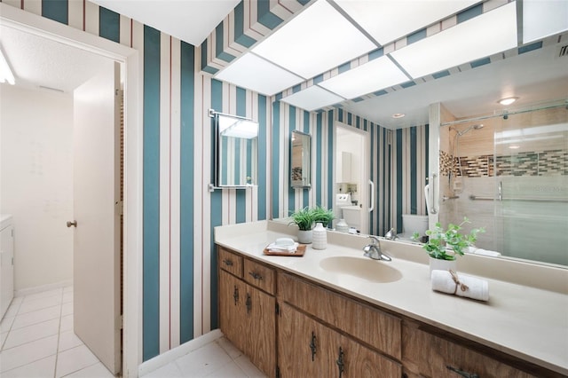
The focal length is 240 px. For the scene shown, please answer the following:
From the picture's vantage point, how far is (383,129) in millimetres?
1539

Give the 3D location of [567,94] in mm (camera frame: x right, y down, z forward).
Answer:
(1164, -388, 980)

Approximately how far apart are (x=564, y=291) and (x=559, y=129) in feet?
2.20

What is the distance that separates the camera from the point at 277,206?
2.31 m

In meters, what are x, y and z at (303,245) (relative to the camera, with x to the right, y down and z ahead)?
(0.15, 0.42, 1.76)

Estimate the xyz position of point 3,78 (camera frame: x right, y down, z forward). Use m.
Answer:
(-2.76, -1.09, 2.35)

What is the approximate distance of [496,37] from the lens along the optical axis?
1.15 meters

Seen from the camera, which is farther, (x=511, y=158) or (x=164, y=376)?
(x=164, y=376)

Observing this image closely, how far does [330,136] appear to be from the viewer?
6.42 feet

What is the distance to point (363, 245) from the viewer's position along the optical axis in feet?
5.30

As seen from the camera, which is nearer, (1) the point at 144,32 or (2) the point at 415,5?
(2) the point at 415,5

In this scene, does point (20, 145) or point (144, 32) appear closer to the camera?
point (144, 32)

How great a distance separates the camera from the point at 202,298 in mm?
1862

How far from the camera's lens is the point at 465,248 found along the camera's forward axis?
1.20 metres

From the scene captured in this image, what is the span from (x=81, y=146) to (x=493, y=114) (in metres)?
2.79

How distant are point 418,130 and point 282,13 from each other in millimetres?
961

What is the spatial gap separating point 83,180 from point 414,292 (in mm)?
2389

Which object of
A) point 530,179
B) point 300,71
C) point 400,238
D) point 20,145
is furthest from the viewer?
point 20,145

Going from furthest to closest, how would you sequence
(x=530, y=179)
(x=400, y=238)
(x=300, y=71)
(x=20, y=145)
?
1. (x=20, y=145)
2. (x=300, y=71)
3. (x=400, y=238)
4. (x=530, y=179)

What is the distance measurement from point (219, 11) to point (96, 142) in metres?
1.27

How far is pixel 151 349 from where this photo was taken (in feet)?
5.29

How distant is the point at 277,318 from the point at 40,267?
315 centimetres

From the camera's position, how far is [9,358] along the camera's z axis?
171 centimetres
